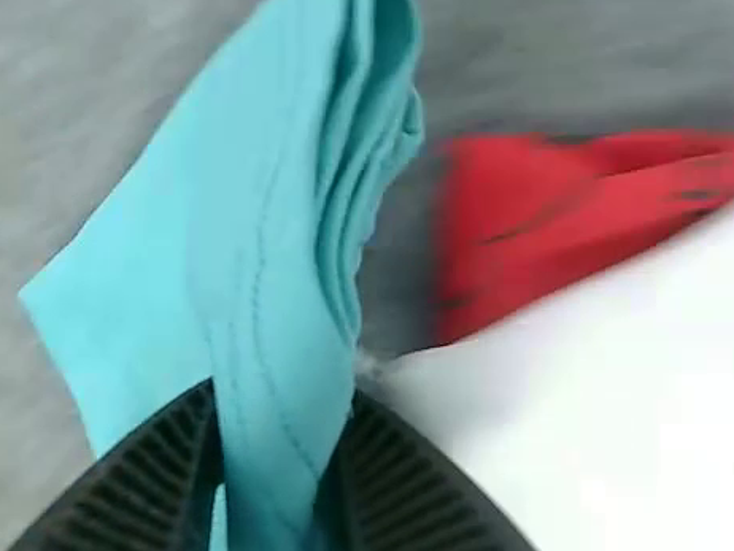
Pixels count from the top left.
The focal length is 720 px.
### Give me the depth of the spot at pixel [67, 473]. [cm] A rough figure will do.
26

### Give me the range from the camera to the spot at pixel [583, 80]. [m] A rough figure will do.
0.23

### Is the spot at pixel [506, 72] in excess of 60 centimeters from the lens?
no

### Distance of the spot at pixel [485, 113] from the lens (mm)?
231

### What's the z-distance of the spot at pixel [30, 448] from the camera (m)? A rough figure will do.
0.26

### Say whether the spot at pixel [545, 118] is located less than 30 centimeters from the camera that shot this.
yes

